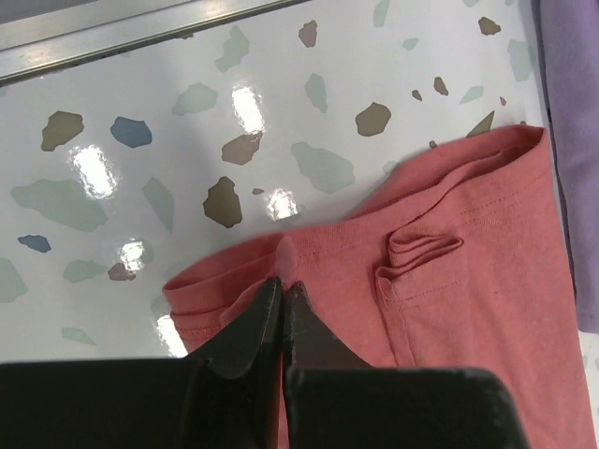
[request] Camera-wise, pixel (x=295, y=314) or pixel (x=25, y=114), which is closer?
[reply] The closer one is pixel (x=295, y=314).
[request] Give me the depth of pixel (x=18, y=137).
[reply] I'd say 0.141 meters.
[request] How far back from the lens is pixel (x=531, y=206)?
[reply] It's about 0.192 meters away.
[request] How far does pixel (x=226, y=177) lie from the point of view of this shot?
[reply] 0.164 meters, roughly.
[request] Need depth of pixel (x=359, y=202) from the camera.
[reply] Looks like 0.183 meters.
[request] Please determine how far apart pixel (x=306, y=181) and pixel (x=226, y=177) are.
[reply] My estimate is 0.037 meters.
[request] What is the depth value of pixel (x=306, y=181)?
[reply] Roughly 0.174 meters.
